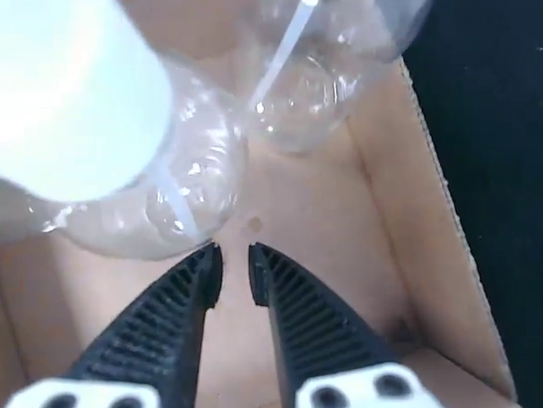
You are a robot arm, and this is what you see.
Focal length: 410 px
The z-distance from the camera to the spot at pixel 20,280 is 15.9cm.
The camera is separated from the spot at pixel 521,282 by 17.0cm.
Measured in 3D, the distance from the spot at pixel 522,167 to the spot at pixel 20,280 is 21.1cm.
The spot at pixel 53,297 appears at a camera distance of 15.9cm.
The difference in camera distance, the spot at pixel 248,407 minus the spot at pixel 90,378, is 8.2cm.
